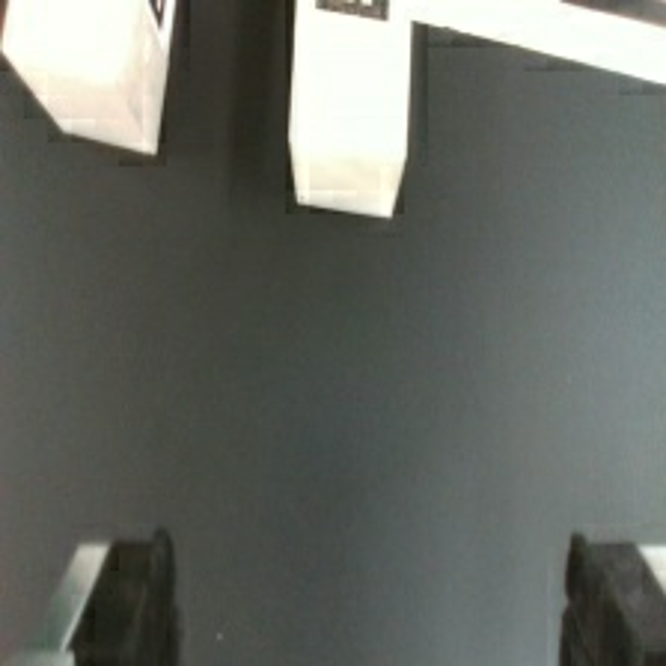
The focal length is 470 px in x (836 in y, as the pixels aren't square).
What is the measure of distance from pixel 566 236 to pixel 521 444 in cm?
4.0

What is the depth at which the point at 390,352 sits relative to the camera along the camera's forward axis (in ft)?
0.478

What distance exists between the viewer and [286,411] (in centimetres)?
14.3

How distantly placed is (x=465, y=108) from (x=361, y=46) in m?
0.046

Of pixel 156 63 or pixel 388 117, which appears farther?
pixel 156 63

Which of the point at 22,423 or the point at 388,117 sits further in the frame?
the point at 22,423

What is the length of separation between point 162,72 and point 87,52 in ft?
0.097

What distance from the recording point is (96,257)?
14.7 cm

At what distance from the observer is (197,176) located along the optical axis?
0.492 ft

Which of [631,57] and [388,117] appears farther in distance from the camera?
[631,57]

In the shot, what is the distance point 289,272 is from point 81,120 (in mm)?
68

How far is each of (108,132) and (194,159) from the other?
26mm

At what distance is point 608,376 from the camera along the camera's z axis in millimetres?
146

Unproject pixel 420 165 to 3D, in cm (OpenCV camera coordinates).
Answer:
(2.7, -3.0, 15.1)

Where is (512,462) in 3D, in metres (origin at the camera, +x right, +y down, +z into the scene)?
(0.053, 0.023, 0.143)

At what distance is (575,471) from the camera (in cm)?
14.3

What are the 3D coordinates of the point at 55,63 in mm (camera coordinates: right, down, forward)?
(-74, -39, 123)

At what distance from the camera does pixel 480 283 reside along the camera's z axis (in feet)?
0.485

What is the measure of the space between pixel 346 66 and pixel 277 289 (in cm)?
4.5

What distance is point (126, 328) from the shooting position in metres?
0.145

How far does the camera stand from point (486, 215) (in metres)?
0.150
